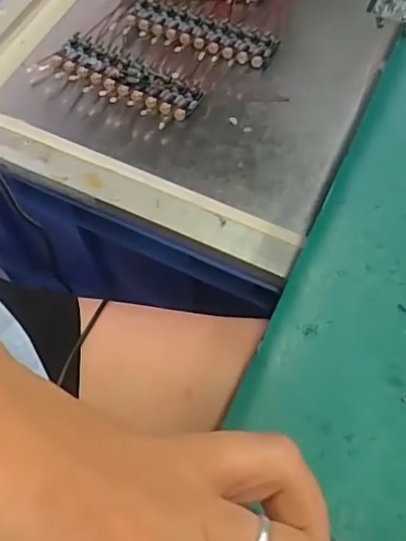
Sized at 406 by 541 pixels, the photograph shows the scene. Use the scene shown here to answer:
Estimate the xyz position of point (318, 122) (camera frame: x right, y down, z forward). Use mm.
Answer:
(106, -136, 520)

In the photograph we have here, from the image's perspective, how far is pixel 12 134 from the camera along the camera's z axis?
503 millimetres

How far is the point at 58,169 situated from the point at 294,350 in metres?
0.322

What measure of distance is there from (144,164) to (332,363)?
1.088 ft

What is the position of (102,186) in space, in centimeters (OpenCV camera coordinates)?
(-8.4, -7.1, 47.9)

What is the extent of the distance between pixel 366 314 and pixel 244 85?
0.381 metres

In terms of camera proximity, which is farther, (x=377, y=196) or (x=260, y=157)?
(x=260, y=157)

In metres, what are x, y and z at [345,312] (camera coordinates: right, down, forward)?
(0.059, 0.017, 0.238)

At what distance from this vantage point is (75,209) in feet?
1.681

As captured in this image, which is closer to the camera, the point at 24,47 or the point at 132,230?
the point at 132,230

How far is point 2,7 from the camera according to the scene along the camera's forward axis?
0.572 m

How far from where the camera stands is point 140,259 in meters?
0.536

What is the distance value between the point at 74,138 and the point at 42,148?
4.8 cm

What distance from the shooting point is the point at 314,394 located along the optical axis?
0.734ft

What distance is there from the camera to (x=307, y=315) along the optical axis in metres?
0.239

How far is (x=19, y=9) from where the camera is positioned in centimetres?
58.7

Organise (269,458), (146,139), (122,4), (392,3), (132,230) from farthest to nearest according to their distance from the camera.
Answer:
1. (122,4)
2. (146,139)
3. (132,230)
4. (392,3)
5. (269,458)

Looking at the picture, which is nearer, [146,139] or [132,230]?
[132,230]

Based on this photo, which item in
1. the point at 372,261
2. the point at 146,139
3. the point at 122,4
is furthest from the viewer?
the point at 122,4

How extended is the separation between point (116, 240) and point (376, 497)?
0.366 meters

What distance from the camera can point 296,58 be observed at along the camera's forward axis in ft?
1.877

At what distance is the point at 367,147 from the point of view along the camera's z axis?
0.278 m

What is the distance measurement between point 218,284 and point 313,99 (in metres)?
0.201
